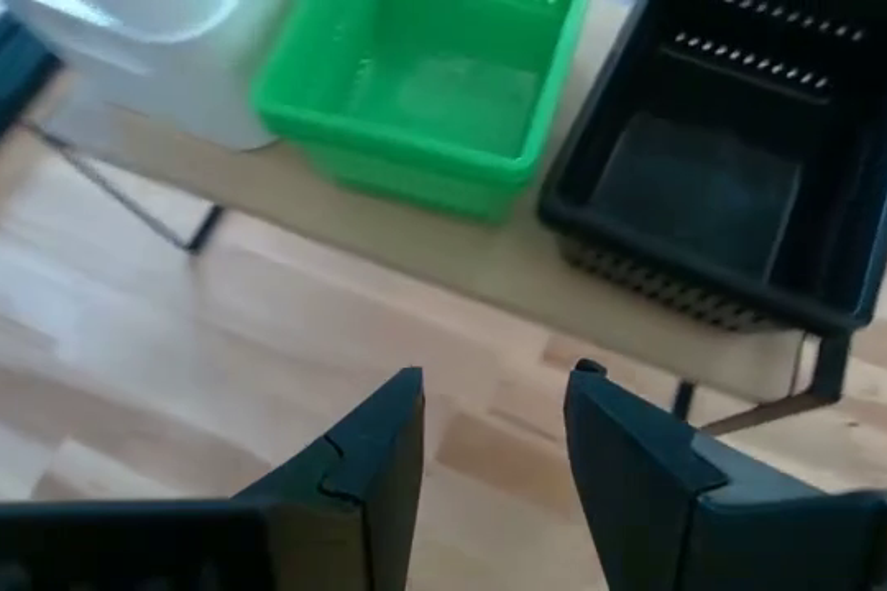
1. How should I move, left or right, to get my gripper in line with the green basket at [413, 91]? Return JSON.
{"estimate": "left"}
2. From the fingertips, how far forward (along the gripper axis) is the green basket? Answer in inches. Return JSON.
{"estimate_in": 8.4}
